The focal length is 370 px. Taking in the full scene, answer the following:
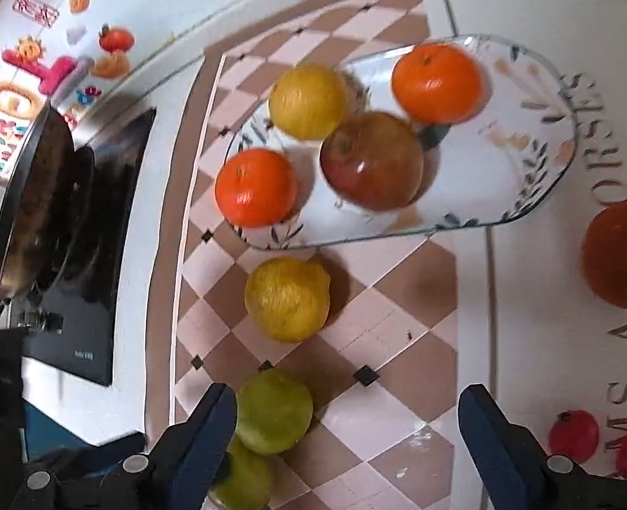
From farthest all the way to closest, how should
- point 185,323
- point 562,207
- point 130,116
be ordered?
point 130,116
point 185,323
point 562,207

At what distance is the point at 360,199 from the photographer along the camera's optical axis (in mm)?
215

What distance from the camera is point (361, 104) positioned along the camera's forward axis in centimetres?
27.8

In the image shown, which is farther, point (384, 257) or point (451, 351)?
point (384, 257)

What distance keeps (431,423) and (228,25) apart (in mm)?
503

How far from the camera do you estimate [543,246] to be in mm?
191

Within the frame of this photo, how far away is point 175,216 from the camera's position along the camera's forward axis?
38.2cm

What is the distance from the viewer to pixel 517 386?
17.9 cm

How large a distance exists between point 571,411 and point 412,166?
16.5cm

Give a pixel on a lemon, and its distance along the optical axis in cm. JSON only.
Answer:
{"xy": [307, 100], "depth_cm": 24.0}

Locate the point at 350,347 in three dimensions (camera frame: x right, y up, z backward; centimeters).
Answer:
(2.4, -6.2, -24.1)

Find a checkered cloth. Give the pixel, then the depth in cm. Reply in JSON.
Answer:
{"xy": [396, 305], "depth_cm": 23.2}

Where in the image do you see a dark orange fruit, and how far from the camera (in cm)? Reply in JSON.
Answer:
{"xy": [624, 255], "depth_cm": 12.9}

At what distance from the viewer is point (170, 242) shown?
37.6 centimetres

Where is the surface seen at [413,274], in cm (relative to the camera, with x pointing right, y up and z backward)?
(6.4, -1.2, -23.2)

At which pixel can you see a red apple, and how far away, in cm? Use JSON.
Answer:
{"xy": [372, 159], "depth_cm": 20.0}

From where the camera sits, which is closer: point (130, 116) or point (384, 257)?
point (384, 257)

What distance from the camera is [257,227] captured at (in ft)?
0.88

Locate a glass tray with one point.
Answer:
[526, 174]

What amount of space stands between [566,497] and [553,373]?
151mm

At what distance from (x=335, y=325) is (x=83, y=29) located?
0.54 metres

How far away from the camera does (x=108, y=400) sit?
38.8cm
